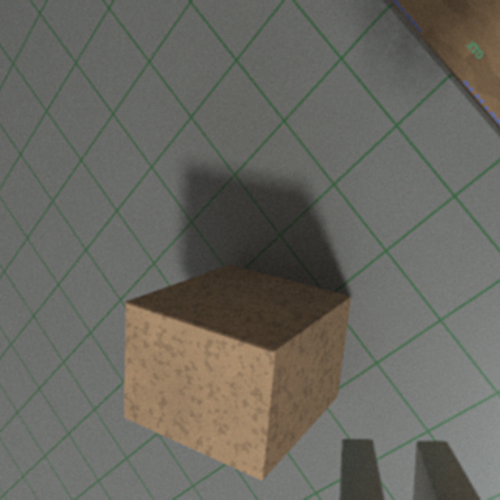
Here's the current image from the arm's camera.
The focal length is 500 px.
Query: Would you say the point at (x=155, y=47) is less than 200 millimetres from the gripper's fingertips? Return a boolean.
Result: False
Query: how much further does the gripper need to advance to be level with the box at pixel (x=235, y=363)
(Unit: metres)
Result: Approx. 0.11 metres.
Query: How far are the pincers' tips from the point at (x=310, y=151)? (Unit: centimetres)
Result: approx 21 centimetres
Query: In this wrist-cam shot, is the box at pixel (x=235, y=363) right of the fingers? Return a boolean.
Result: False
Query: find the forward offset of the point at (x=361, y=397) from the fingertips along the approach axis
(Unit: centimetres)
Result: About 18 centimetres along the axis.
